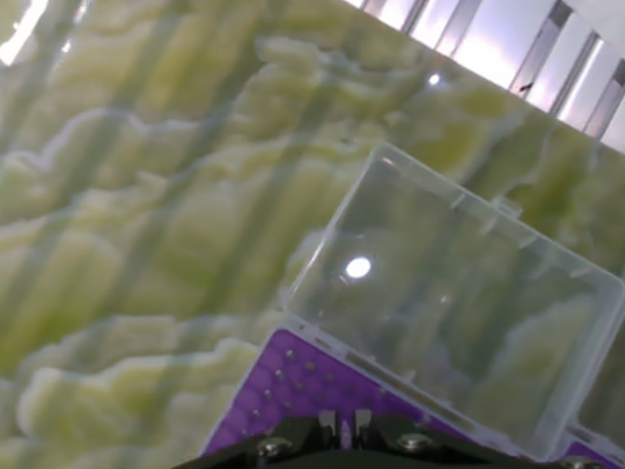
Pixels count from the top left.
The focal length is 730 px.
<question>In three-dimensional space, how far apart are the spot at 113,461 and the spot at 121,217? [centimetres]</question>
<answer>10.7 cm.</answer>
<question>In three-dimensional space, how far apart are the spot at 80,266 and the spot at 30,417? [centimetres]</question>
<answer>6.9 cm.</answer>
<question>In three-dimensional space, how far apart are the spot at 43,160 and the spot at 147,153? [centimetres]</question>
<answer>4.6 cm.</answer>
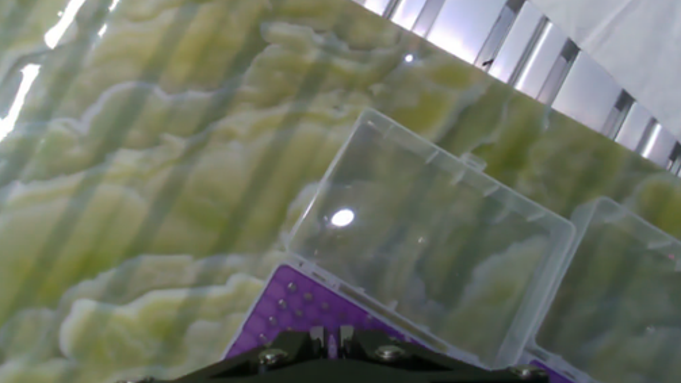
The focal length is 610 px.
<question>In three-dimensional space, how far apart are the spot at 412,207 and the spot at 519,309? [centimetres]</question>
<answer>7.7 cm.</answer>
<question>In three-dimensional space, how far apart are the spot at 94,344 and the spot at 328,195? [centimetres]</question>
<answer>14.3 cm.</answer>
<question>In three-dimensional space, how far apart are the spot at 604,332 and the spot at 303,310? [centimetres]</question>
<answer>16.3 cm.</answer>
